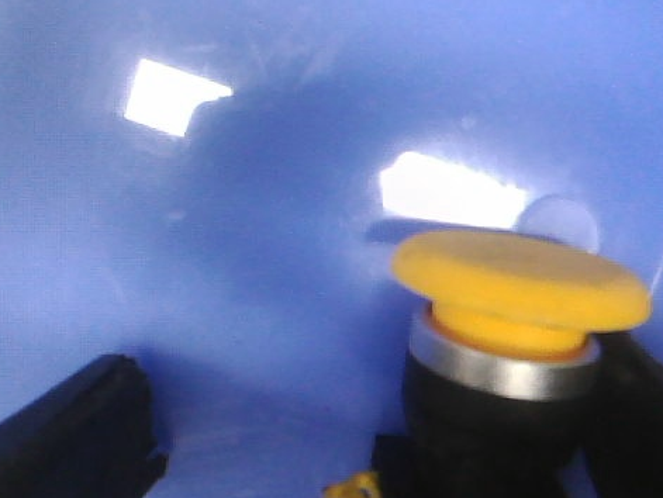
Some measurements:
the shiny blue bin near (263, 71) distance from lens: 12.3 centimeters
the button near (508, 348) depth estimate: 9.7 centimeters
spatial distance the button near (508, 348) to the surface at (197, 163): 6.3 centimeters
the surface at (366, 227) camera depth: 12.7 centimeters
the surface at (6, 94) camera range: 12.3 centimeters
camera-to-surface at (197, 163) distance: 12.5 centimeters
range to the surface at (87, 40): 12.2 centimeters
